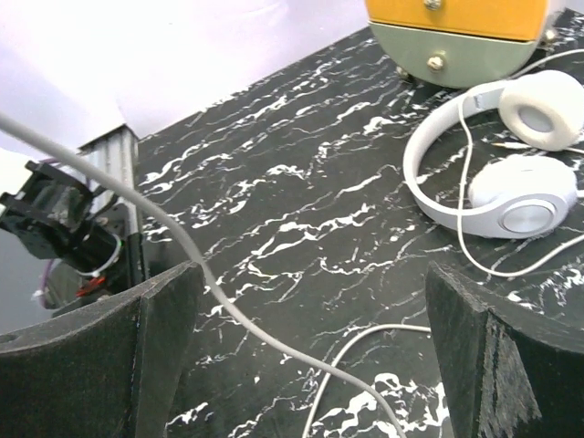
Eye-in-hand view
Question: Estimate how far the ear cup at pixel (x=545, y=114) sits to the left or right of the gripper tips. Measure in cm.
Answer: right: 23.1 centimeters

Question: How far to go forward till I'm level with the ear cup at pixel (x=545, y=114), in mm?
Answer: 260 millimeters

